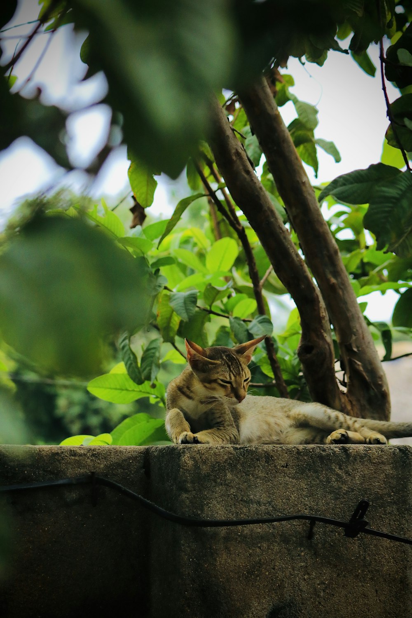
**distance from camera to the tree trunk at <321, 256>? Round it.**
1.12 m

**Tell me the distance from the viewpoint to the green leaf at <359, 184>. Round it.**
0.90 m

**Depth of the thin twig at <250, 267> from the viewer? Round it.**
1.21 m

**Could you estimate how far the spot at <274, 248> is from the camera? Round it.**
1.04 m

